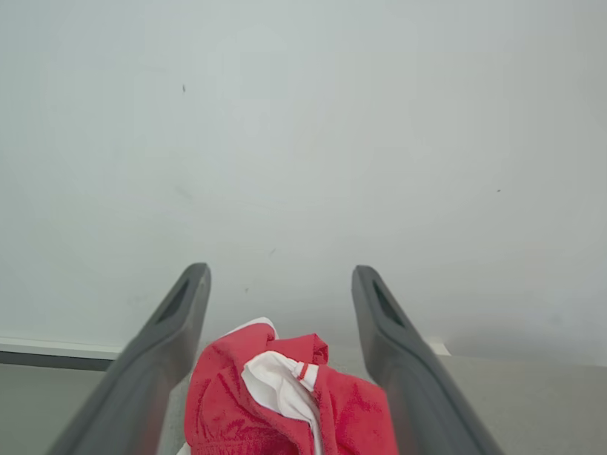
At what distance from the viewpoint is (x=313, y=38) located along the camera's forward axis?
41.6cm

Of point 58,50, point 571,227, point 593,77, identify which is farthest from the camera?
point 571,227

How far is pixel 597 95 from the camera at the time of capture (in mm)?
464

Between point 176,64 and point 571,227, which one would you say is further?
point 571,227

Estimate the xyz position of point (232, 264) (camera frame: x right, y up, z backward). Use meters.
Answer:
(-0.110, -0.058, -0.552)

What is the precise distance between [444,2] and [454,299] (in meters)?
0.43

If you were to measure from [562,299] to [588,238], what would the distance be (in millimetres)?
126

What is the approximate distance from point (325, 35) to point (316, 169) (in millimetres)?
153

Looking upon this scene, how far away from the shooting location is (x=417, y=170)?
0.50 meters

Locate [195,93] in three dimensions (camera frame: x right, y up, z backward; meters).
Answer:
(-0.127, 0.157, -0.429)

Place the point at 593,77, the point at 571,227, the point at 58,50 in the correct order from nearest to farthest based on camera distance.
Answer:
the point at 58,50
the point at 593,77
the point at 571,227

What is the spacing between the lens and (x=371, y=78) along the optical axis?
1.436ft

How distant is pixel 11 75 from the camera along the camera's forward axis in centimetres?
39.8

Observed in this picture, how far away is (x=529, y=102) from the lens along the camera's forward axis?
46.7 centimetres

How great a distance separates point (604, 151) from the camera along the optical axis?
498mm

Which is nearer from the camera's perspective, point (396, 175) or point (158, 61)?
point (158, 61)

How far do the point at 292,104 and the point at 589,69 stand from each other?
362 millimetres

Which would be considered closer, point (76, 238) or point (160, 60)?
point (160, 60)

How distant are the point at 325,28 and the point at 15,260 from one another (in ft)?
1.74

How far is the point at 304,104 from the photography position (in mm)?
447

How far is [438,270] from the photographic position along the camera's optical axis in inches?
23.03

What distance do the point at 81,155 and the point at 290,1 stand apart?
1.004 feet

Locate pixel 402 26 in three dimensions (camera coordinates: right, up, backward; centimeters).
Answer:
(10.9, 22.3, -41.7)
